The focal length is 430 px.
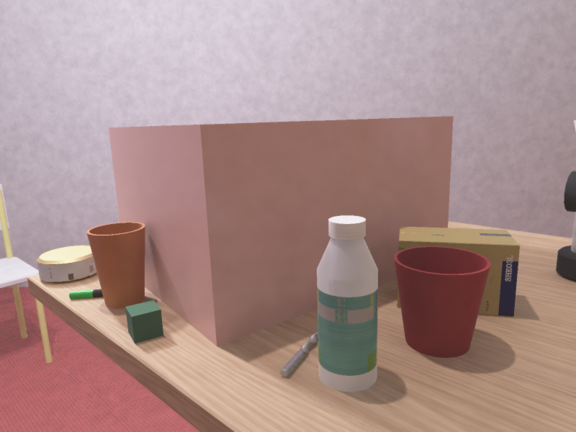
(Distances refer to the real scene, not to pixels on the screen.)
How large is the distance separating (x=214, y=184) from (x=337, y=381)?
0.676 feet

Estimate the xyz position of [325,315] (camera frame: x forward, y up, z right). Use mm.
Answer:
(351, -81, 30)

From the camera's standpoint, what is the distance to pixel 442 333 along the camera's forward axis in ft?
1.285

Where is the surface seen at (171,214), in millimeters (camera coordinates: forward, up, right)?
(479, 1, -131)

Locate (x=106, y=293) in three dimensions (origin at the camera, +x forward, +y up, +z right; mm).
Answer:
(529, -95, -223)

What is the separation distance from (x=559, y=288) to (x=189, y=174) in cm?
48.3

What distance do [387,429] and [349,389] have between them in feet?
0.164

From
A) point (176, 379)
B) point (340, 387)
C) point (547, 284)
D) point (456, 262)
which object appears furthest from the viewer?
point (547, 284)

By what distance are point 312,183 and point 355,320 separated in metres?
0.184

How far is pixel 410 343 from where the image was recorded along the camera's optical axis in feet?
1.375

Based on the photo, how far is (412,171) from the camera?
58.4cm

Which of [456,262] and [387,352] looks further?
[456,262]

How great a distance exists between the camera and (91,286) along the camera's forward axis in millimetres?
612

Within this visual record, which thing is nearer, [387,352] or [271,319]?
[387,352]

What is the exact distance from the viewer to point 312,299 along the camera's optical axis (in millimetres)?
507

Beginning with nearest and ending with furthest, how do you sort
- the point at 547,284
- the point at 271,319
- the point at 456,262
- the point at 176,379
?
the point at 176,379 < the point at 456,262 < the point at 271,319 < the point at 547,284

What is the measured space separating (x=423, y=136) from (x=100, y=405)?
1.760 meters

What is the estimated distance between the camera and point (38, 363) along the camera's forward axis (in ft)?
6.865

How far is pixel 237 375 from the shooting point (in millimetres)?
384

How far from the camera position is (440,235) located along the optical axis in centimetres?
50.7

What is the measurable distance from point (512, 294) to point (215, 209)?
0.334m

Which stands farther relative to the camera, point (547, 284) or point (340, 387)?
point (547, 284)

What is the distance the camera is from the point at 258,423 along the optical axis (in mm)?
322
